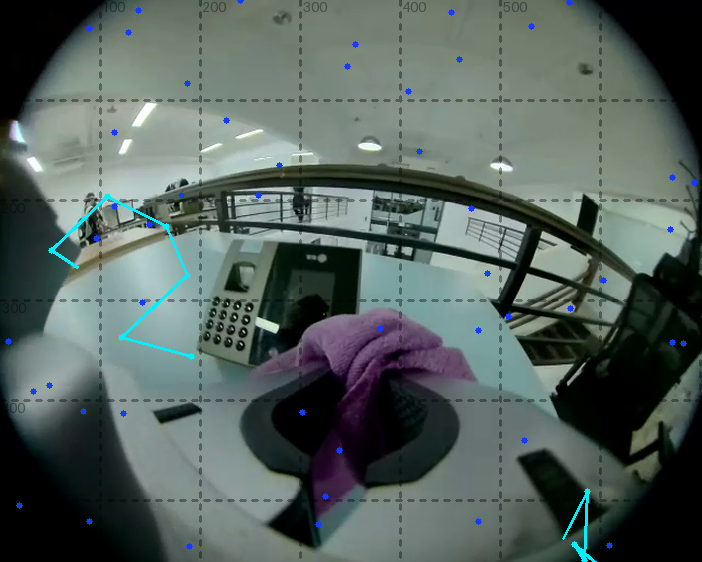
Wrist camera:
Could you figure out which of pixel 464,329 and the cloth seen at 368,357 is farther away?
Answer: Pixel 464,329
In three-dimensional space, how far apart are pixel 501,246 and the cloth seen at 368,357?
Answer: Roughly 5763 millimetres
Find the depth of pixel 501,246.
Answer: Roughly 3792 millimetres
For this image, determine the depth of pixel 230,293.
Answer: Roughly 146 millimetres
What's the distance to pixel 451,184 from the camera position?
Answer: Roughly 415 millimetres
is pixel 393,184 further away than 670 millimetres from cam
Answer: No
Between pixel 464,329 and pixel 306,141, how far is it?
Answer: Roughly 4588 millimetres
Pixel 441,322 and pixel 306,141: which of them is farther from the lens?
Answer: Pixel 306,141
